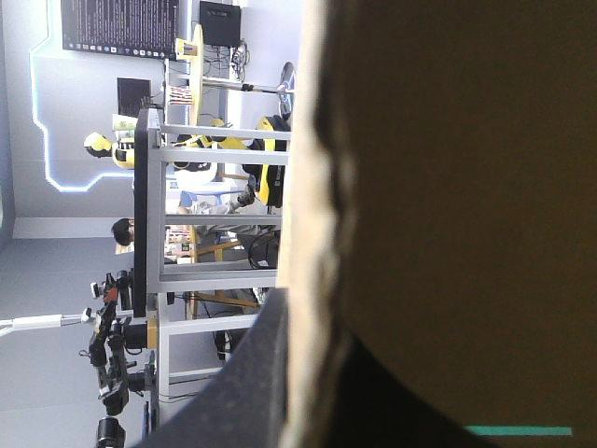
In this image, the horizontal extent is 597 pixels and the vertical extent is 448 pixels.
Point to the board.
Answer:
(448, 187)

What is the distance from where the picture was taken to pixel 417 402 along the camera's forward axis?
0.225ft

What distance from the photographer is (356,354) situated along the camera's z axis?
0.274 ft

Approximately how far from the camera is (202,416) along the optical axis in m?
0.07

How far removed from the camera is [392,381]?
0.246 feet

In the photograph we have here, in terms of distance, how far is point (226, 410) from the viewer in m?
0.07

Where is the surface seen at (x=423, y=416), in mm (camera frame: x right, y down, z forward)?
(18, 30, 64)

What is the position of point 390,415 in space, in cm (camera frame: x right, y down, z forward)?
(1.3, 3.0, 6.4)

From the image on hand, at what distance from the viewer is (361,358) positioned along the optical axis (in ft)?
0.27

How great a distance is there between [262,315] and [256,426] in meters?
0.04

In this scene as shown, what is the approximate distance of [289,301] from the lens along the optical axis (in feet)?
0.35

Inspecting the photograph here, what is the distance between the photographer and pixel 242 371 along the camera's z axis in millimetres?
79
